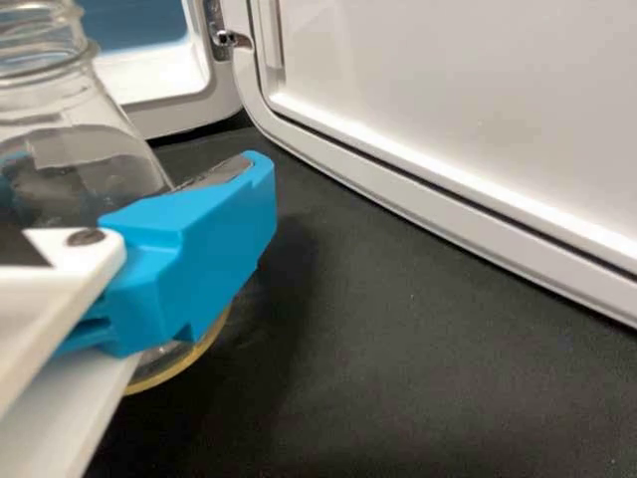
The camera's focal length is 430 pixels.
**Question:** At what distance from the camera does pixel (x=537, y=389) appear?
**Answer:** ~14.9 cm

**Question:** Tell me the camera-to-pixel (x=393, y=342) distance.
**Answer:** ~16.7 cm

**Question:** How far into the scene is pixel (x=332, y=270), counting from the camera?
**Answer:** ~19.6 cm

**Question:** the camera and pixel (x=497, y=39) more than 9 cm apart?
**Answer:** yep

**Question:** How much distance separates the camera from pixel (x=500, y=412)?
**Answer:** ~14.4 cm

